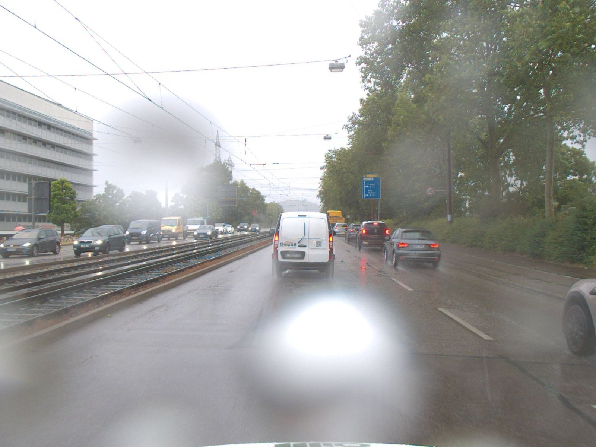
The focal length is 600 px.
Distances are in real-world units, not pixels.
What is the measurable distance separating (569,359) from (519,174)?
33636 mm

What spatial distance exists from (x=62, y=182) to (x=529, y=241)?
183 ft

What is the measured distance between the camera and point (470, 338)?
8.37 meters

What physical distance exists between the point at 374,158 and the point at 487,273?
131 feet

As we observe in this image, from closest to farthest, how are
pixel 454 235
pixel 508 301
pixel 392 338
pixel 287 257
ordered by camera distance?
1. pixel 392 338
2. pixel 508 301
3. pixel 287 257
4. pixel 454 235

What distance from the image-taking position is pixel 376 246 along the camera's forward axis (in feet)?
112

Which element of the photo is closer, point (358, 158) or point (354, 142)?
point (358, 158)

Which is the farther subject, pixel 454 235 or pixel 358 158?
pixel 358 158

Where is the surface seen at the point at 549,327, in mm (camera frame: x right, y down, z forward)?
(3961, 1564, 9537)

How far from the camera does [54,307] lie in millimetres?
13060

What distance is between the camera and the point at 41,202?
53.9 metres

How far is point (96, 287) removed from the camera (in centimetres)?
1695

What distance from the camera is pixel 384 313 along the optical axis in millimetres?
10394

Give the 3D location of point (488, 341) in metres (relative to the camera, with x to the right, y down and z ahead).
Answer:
(2.58, 1.53, 8.18)

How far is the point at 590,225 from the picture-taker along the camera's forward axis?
2169cm

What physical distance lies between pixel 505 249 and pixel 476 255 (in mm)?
2418

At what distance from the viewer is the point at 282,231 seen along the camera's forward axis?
52.3 feet

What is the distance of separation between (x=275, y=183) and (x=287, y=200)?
547mm

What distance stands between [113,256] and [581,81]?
23.1m

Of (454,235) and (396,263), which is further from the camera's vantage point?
(454,235)

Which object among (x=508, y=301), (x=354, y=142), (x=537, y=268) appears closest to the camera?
(x=508, y=301)

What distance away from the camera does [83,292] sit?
15.9 meters

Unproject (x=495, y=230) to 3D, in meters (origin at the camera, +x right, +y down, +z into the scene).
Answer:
(10.39, 0.37, 31.82)
